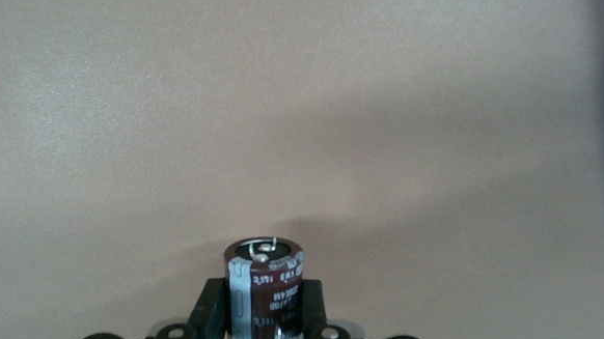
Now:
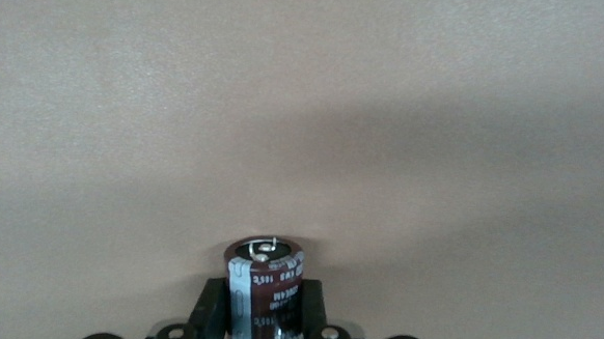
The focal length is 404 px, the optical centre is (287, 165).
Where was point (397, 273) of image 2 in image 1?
[266, 223]
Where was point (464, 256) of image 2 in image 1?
[320, 202]
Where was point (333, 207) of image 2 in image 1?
[202, 172]
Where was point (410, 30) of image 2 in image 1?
[246, 15]
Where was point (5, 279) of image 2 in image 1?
out of view
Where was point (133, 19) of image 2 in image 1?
[8, 26]
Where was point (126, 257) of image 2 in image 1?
[29, 234]
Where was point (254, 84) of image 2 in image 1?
[120, 73]
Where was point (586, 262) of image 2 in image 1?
[424, 197]
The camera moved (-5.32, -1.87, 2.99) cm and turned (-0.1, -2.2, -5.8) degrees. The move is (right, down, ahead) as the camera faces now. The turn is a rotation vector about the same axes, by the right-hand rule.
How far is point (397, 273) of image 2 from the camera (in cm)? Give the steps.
In image 1: (266, 223)
Lens distortion: small
Corrected for the turn = (266, 223) rotated by (0.1, 2.2, 5.8) degrees = (276, 221)
Shift in x = 276 − 397 = -121 px
Pixels from centre = 276 − 287 = -11 px
Depth = (focal length × move right − pixels from centre × move ahead) / shift = (404 × (-5.32) − (-11) × 2.99) / (-121) = (-2149.28 − (-32.89)) / (-121) = -2116.39 / (-121) = 17.5 cm
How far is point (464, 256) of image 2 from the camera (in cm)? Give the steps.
In image 1: (320, 202)
Lens distortion: small
Corrected for the turn = (320, 202) rotated by (0.1, 2.2, 5.8) degrees = (332, 205)
Shift in x = 332 − 464 = -132 px
Pixels from centre = 332 − 287 = 45 px
Depth = (focal length × move right − pixels from centre × move ahead) / shift = (404 × (-5.32) − 45 × 2.99) / (-132) = (-2149.28 − 134.55) / (-132) = -2283.83 / (-132) = 17.3 cm
